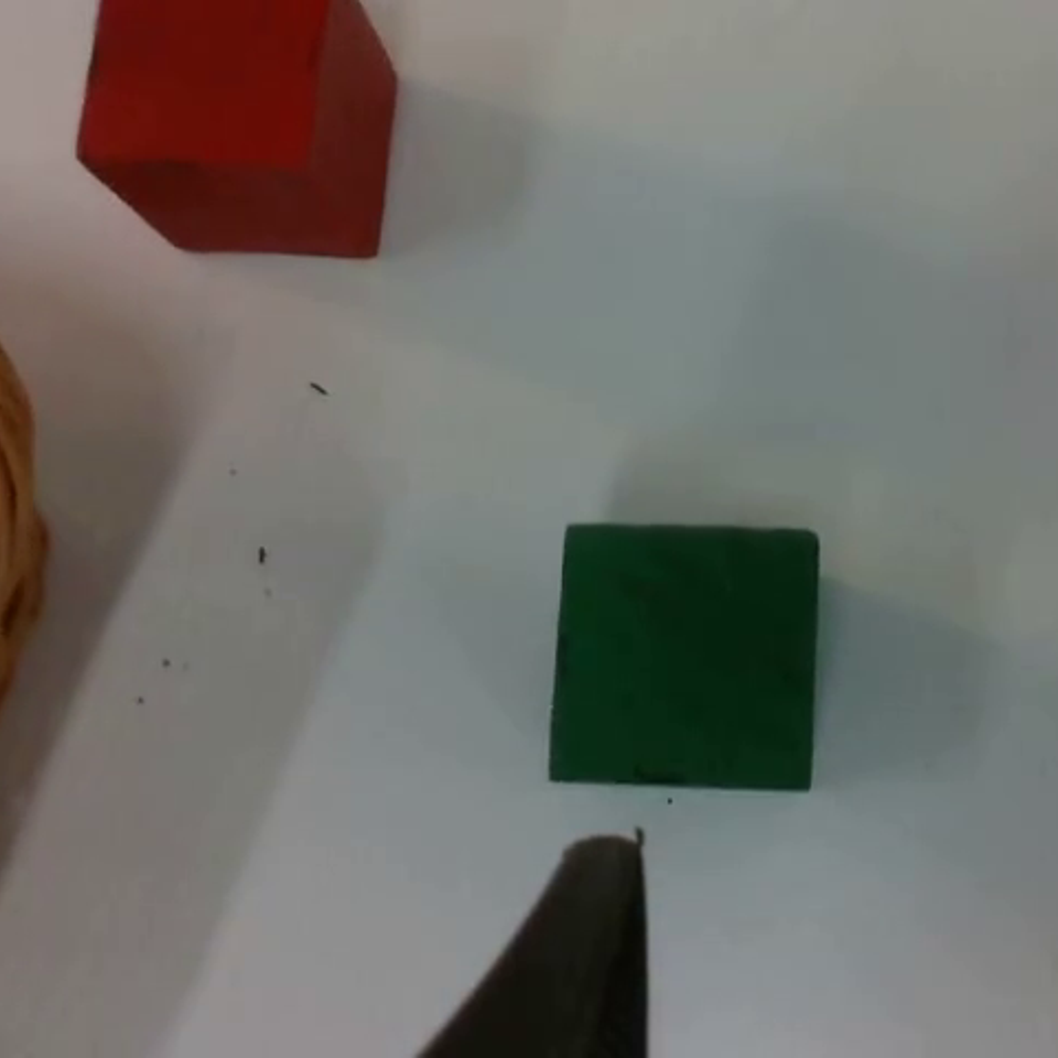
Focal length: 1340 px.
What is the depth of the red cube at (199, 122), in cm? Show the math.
Actual span ≈ 6.8 cm
Edges: (80, 118), (391, 130)
Span in pixels = sqrt((391 - 80)^2 + (130 - 118)^2) = 311 px
Depth = focal length * actual span / span in pixels = 1340 * 6.8 / 311 = 29.3 cm
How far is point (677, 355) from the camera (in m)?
0.312
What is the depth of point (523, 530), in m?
0.306
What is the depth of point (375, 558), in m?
0.307
